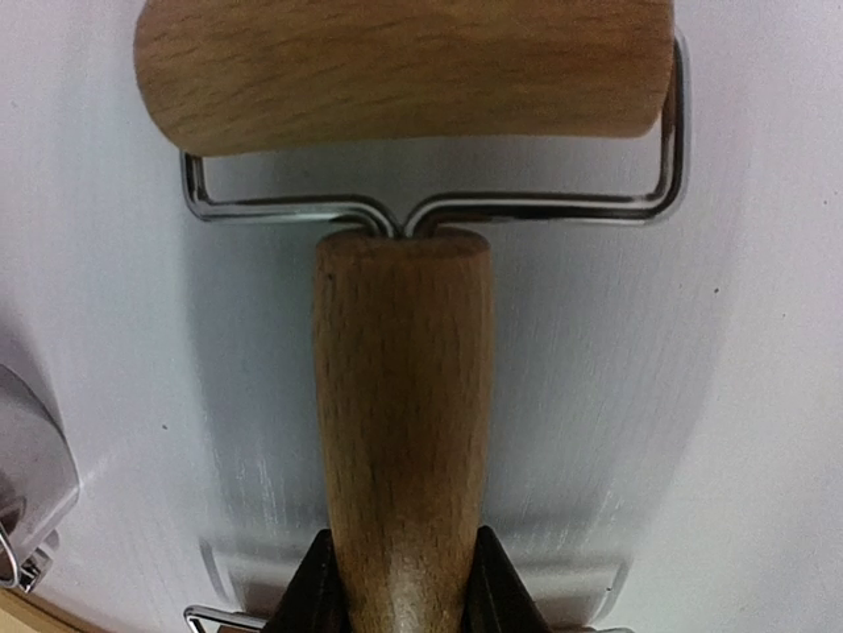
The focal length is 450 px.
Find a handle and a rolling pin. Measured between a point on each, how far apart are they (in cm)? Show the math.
Handle: at (402, 309), depth ≈ 6.1 cm
Rolling pin: at (241, 75), depth ≈ 4.9 cm
Gap in the image plane ≈ 3.5 cm
Depth gap = 6.1 − 4.9 = 1.2 cm
Distance = √(gap in the image plane² + depth gap²) = √(3.5² + 1.2²) = 3.7 cm
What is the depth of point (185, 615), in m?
0.117
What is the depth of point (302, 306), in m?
0.082
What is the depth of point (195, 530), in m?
0.103
